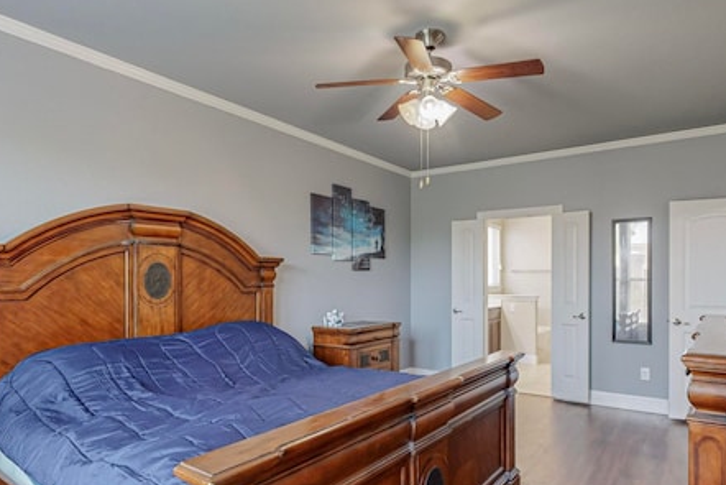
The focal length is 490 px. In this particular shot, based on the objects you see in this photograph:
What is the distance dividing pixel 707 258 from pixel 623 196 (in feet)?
3.03

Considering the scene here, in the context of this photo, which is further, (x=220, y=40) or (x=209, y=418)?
(x=220, y=40)

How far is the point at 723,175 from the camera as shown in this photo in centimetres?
446

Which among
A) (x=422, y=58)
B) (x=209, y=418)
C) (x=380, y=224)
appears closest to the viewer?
(x=209, y=418)

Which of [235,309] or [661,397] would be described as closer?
[235,309]

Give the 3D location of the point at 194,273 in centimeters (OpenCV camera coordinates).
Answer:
(-116, 22, 335)

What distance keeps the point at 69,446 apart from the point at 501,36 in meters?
2.87

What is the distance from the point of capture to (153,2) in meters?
2.53

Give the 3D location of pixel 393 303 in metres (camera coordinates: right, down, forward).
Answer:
(0.36, 0.74, 5.81)

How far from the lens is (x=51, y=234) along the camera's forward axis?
2.68 m

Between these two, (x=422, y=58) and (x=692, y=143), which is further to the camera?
(x=692, y=143)

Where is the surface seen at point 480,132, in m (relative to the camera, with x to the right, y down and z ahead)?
(1.08, -1.00, 4.63)

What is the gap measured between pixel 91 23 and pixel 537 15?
2373 millimetres

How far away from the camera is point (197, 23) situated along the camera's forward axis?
108 inches

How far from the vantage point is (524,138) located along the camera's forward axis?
4.82 meters

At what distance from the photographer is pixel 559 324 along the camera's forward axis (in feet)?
16.9

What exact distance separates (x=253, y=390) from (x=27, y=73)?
2.16m

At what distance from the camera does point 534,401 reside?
507cm

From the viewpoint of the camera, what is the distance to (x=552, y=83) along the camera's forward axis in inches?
138

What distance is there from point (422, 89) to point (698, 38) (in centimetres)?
161

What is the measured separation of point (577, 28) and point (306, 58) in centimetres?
155

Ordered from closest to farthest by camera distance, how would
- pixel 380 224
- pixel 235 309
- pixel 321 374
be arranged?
pixel 321 374 → pixel 235 309 → pixel 380 224

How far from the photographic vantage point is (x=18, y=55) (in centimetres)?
275
